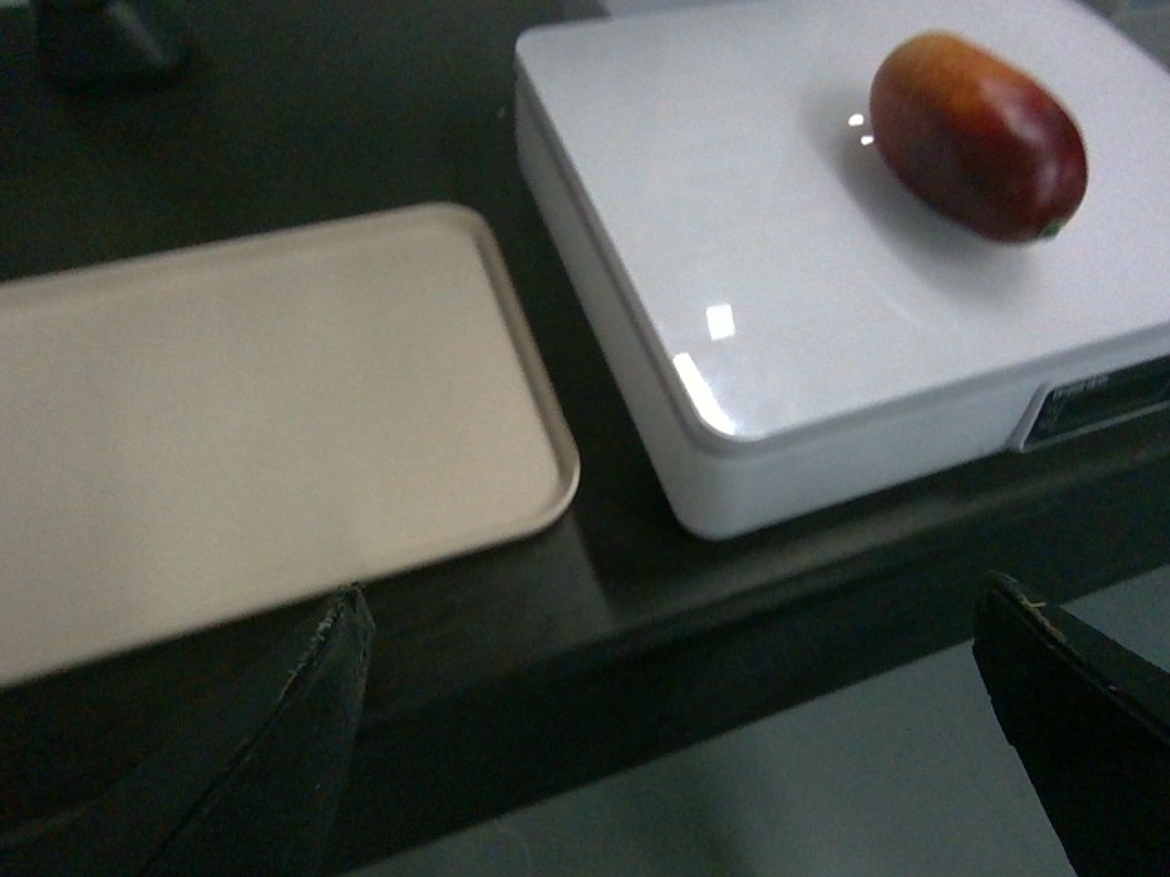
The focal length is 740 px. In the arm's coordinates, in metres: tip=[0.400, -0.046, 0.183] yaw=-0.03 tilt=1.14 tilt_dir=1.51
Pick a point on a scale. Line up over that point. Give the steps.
Scale: pixel (818, 346)
Where the gripper would land: (610, 833)
Offset right in the picture ~ 0.082 m
Offset up in the picture ~ 0.160 m
Picture right, in the arm's axes = (cos(yaw), sin(yaw)) = (cos(-0.03), sin(-0.03)) = (1.000, -0.030)
Picture up, in the arm's axes = (-sin(yaw), cos(yaw)) = (0.030, 1.000)
Move = offset right * picture right + offset up * picture up = 0.082 * (1.000, -0.030) + 0.160 * (0.030, 1.000) = (0.087, 0.158) m
Goal = tip + move = (0.400, -0.046) + (0.087, 0.158) = (0.487, 0.112) m
Length of the move = sqrt(0.087**2 + 0.158**2) = 0.180 m
Lined up before moving (within 0.02 m)? 0.180 >= 0.02, so no
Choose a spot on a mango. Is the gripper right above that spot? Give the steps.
Mango: pixel (973, 136)
Where the gripper would land: (610, 833)
Offset right in the picture ~ 0.141 m
Offset up in the picture ~ 0.223 m
Picture right, in the arm's axes = (cos(yaw), sin(yaw)) = (cos(-0.03), sin(-0.03)) = (1.000, -0.030)
Picture up, in the arm's axes = (-sin(yaw), cos(yaw)) = (0.030, 1.000)
Move = offset right * picture right + offset up * picture up = 0.141 * (1.000, -0.030) + 0.223 * (0.030, 1.000) = (0.148, 0.219) m
Goal = tip + move = (0.400, -0.046) + (0.148, 0.219) = (0.548, 0.173) m
Length of the move = sqrt(0.148**2 + 0.219**2) = 0.264 m
Lined up (within 0.02 m)? 0.264 >= 0.02, so no
